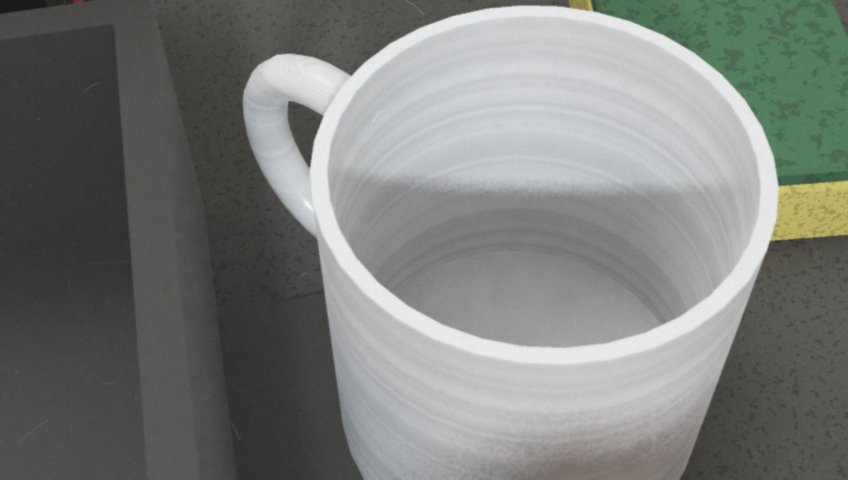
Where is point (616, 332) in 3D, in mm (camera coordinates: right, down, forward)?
(47, 22, 288)

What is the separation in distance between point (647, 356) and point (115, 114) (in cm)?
14.3

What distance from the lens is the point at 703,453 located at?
0.28 meters

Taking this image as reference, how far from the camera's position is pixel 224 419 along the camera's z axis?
10.38 inches

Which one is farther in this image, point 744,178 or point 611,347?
point 744,178

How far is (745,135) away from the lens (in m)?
0.22

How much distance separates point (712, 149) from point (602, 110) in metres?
0.03

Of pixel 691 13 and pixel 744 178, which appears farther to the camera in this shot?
pixel 691 13

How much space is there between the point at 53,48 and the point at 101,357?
0.08 meters

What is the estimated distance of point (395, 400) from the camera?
0.22 meters

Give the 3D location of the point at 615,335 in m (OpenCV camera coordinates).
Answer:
(0.046, 0.023, 0.287)

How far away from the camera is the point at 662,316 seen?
0.940 feet

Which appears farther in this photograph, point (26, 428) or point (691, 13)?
point (691, 13)

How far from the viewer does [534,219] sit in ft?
0.96

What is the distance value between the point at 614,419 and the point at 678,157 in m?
0.07

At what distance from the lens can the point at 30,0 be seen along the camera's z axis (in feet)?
0.94

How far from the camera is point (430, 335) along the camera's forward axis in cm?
19.4
